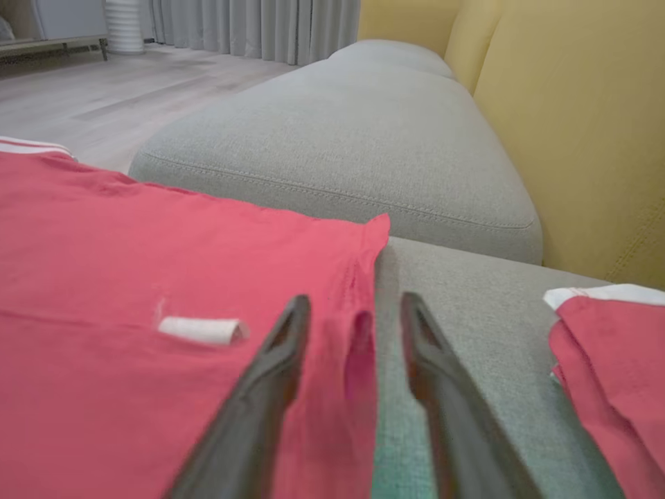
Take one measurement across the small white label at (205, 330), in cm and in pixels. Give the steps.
Actual size ~ 3.8 cm
Edge pixels: (158, 329), (248, 332)
Size in the image = sqrt((248 - 158)**2 + (332 - 329)**2) = 90 px
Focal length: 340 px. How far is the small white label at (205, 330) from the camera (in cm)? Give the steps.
Depth = focal length * actual size / size in the image = 340 * 3.8 / 90 = 14.4 cm
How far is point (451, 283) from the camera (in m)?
0.216
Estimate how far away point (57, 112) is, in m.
1.402
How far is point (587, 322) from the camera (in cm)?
14.6
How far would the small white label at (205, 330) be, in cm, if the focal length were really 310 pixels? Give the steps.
Depth = focal length * actual size / size in the image = 310 * 3.8 / 90 = 13.1 cm
